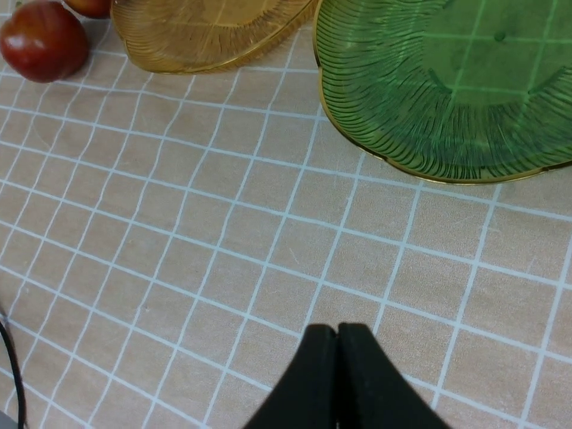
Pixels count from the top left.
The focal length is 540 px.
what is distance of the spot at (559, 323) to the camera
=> That's 278 millimeters.
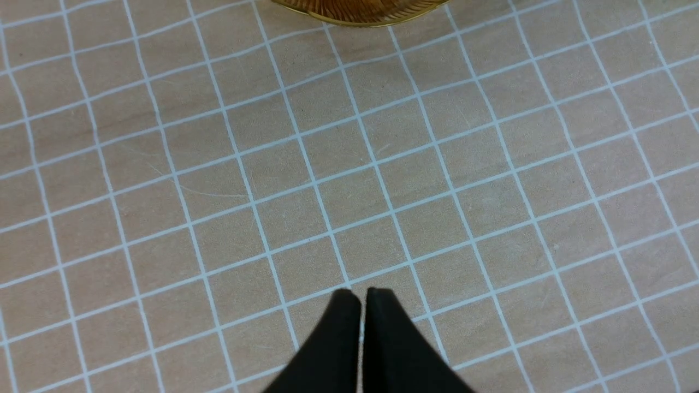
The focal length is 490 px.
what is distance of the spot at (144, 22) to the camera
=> That's 387 millimeters.
